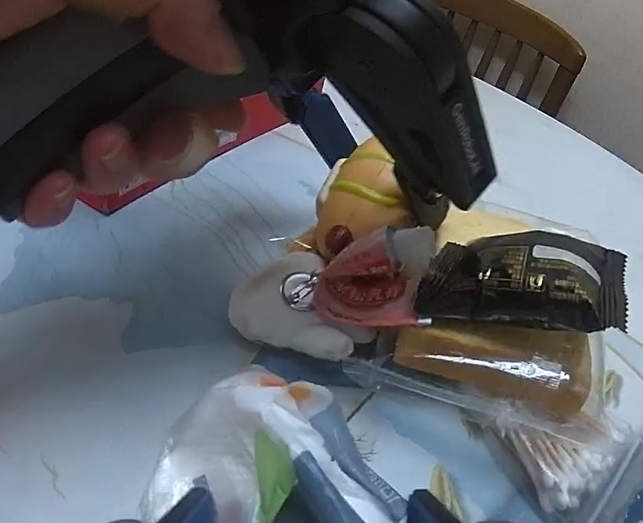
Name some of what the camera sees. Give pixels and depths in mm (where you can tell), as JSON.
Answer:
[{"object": "soft white packet", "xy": [251, 459]}, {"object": "toy", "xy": [363, 183], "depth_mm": 240}]

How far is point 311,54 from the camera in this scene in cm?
15.2

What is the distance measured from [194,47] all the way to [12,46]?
45mm

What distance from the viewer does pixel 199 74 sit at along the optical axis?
5.93 inches

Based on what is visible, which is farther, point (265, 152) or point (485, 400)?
point (265, 152)

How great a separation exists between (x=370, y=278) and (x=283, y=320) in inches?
1.49

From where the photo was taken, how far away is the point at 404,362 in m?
0.213

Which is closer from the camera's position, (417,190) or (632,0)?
(417,190)

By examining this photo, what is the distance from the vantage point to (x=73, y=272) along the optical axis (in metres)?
0.241

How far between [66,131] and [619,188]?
0.476m

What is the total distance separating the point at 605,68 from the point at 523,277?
42.82 inches

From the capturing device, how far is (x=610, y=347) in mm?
284

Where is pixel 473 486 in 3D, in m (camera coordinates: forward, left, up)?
(0.197, -0.061, -0.087)

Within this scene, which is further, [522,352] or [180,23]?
[522,352]

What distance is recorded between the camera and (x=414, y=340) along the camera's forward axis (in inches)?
8.18

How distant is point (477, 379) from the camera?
0.203 metres

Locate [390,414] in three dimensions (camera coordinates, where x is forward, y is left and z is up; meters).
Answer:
(0.216, -0.028, -0.062)

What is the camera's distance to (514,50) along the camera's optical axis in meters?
1.079
